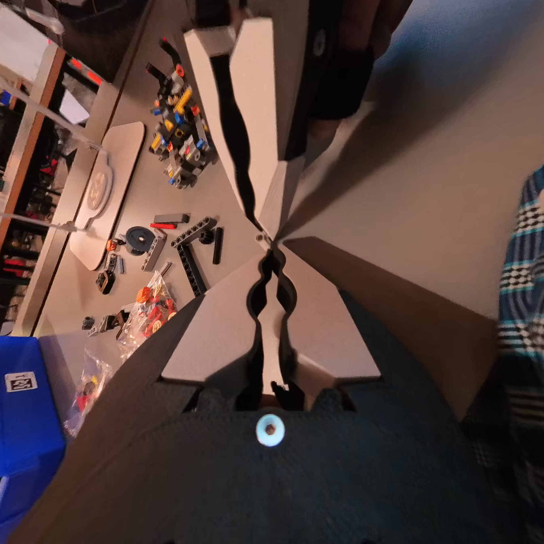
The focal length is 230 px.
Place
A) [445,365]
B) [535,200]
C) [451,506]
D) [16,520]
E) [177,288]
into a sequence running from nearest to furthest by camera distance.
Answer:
1. [451,506]
2. [535,200]
3. [445,365]
4. [177,288]
5. [16,520]

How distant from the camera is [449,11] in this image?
119 mm

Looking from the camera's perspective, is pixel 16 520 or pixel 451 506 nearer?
pixel 451 506

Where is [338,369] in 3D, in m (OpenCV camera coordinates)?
(0.019, 0.028, 0.065)

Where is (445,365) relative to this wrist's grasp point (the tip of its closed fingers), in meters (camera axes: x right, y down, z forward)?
(0.073, 0.055, -0.056)

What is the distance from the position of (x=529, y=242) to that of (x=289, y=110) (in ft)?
0.298

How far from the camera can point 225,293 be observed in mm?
94

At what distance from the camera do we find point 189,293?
0.201 meters

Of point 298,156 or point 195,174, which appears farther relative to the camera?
point 195,174

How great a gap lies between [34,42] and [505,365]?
20.191 feet

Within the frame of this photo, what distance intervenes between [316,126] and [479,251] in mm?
88

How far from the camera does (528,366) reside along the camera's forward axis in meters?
0.070

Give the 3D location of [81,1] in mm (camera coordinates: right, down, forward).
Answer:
(-313, -445, 375)

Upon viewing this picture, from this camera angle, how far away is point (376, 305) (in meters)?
0.115

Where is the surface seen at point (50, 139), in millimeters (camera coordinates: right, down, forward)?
(-1385, -829, 1429)

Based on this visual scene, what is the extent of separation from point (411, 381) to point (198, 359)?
61 mm

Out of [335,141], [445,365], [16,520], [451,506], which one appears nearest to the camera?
[451,506]

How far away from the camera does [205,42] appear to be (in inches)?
3.73

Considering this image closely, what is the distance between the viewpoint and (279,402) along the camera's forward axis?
135 millimetres

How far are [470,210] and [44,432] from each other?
0.471 meters

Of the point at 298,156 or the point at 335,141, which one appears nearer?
the point at 298,156

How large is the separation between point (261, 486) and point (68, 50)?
0.661 m

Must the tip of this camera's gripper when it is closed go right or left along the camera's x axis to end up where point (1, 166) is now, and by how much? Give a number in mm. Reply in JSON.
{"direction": "left", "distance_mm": 3231}

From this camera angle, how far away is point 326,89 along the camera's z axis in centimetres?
8.9

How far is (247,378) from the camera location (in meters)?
0.073

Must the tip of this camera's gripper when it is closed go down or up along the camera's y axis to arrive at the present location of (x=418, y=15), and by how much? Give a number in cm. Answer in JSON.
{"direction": "up", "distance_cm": 12.9}

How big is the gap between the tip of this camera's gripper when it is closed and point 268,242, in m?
0.009
